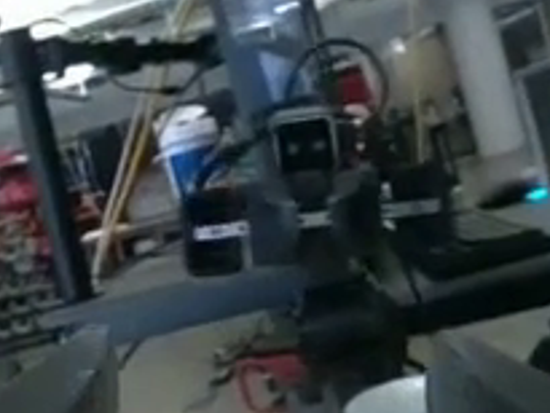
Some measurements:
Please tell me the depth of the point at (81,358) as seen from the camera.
Roughly 94 mm.

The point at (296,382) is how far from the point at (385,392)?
Roughly 254 mm.

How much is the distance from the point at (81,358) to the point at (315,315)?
Roughly 684 mm.

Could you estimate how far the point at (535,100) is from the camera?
Roughly 3562 mm.

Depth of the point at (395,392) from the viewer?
Roughly 566 mm.

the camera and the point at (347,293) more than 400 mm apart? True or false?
True.

